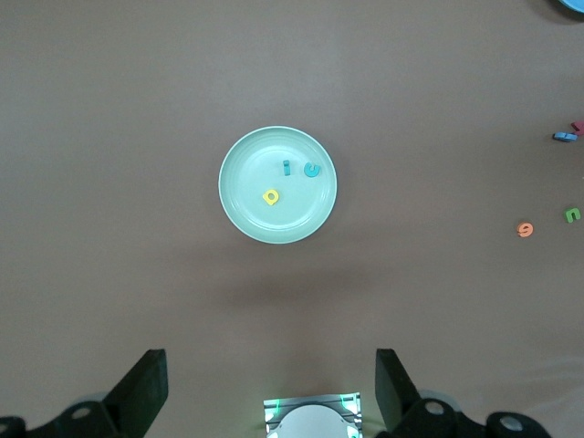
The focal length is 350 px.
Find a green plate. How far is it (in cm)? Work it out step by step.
Location: (254, 171)
Edge pixels: (218, 184), (336, 184)
Size in the image = 336 - 218 = 118 px
Physical size ≈ 19.7 cm
Distance from the camera = focal length · physical size / size in the image = 350 · 19.7 / 118 = 58.4 cm
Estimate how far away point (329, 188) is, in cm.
60.2
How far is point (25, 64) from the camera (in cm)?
57.0
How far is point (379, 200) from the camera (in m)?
0.627
